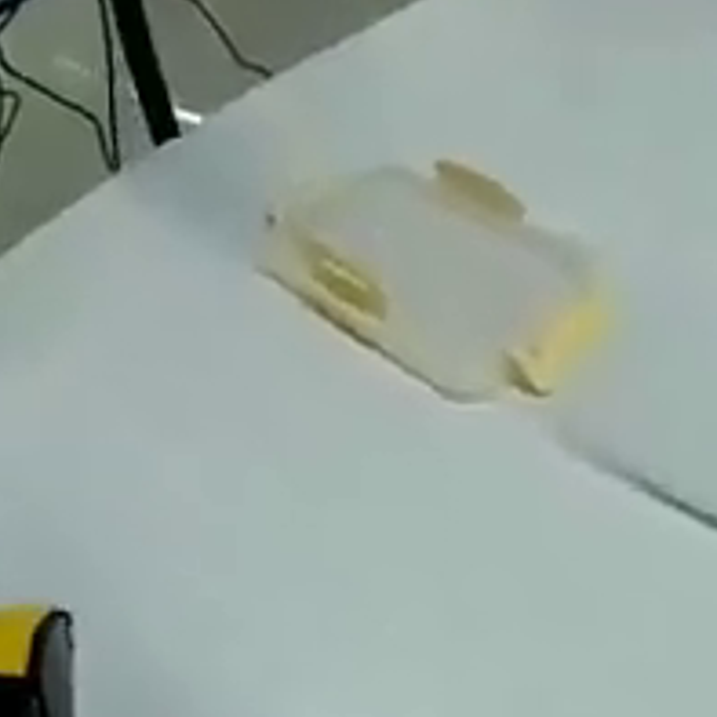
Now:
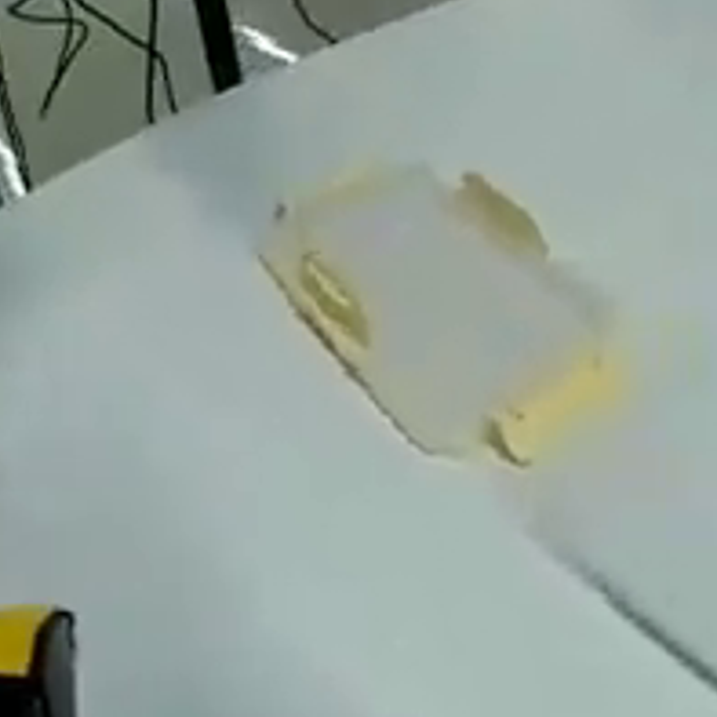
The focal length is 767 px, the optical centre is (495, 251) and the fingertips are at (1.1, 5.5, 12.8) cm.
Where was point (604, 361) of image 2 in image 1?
[594, 301]
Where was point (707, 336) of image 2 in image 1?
[677, 268]
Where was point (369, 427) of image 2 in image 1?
[394, 389]
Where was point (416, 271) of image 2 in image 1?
[411, 251]
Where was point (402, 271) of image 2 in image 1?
[398, 253]
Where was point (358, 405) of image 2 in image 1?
[381, 372]
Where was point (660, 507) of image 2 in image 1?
[672, 411]
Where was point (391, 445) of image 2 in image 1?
[419, 400]
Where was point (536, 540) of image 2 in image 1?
[572, 455]
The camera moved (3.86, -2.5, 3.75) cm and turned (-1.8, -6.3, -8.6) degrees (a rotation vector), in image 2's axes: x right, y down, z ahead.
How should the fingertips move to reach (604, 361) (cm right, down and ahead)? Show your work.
In image 1: (594, 301)
Lens distortion: small
With the camera's turn undone = (594, 301) rotated by (1.8, 6.3, 8.6) degrees = (674, 299)
Disparity in x = 674 - 604 = 70 px
Pixels from centre = 674 - 495 = 179 px
Depth = (focal length × move right - pixels from centre × move ahead) / disparity = (767 × 3.86 - 179 × 3.75) / 70 = (2960.62 - 671.25) / 70 = 2289.37 / 70 = 32.7 cm
Right of the camera = (x - centre x) × depth / focal length = (604 - 495) × 32.7 / 767 = 4.6 cm
Down from the camera = (y - centre y) × depth / focal length = (361 - 251) × 32.7 / 767 = 4.7 cm
From the fingertips = (right, down, depth) - fingertips = (4.6, 4.7, 32.7) - (1.1, 5.5, 12.8) = (3.5, -0.8, 19.9) cm
If I closed now, would that point be between the fingertips? no
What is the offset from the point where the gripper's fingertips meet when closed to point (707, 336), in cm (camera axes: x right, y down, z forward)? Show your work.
In image 1: (677, 268)
Lens distortion: small
With the camera's turn undone = (677, 268) rotated by (1.8, 6.3, 8.6) degrees = (765, 278)
Disparity in x = 765 - 707 = 58 px
Pixels from centre = 765 - 495 = 270 px
Depth = (focal length × move right - pixels from centre × move ahead) / disparity = (767 × 3.86 - 270 × 3.75) / 58 = (2960.62 - 1012.5) / 58 = 1948.12 / 58 = 33.6 cm
Right of the camera ≈ 9.6 cm
Down from the camera ≈ 3.8 cm
From the fingertips = (right, down, depth) - fingertips = (9.6, 3.8, 33.6) - (1.1, 5.5, 12.8) = (8.5, -1.7, 20.8) cm
If I closed now, would that point be between the fingertips? no
